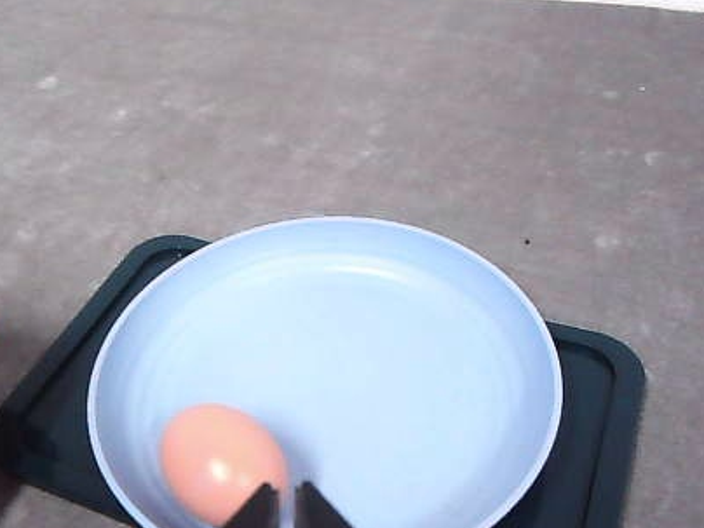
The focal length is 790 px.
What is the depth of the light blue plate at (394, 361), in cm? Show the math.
True size ~ 19.4 cm
Edge pixels: (94, 373), (559, 407)
Size in pixels = sqrt((559 - 94)**2 + (407 - 373)**2) = 466 px
Depth = focal length * true size / size in pixels = 790 * 19.4 / 466 = 32.9 cm
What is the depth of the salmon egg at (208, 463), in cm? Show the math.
True size ~ 4.2 cm
Edge pixels: (171, 485), (266, 430)
Size in pixels = sqrt((266 - 171)**2 + (485 - 430)**2) = 110 px
Depth = focal length * true size / size in pixels = 790 * 4.2 / 110 = 30.2 cm
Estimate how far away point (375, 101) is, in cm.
53.7
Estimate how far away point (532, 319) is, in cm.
33.9
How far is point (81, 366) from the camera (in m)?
0.384
